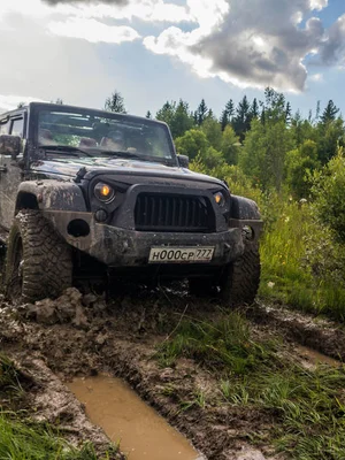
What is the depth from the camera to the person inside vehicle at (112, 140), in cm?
497.3
